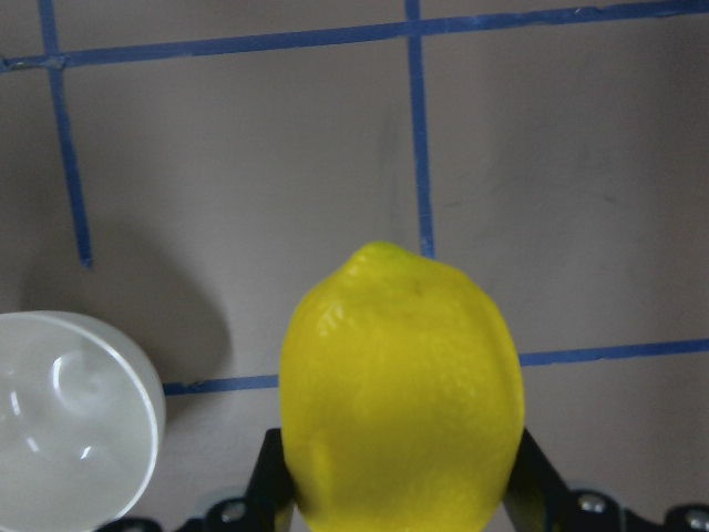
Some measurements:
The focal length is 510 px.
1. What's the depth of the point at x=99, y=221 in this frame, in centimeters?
Around 36.2cm
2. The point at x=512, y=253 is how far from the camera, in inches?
Around 14.4in
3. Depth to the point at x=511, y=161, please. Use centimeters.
Around 35.4cm
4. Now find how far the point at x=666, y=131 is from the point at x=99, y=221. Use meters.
Around 0.398m
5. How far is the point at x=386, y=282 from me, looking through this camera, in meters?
Around 0.132m
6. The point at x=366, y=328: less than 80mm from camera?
No
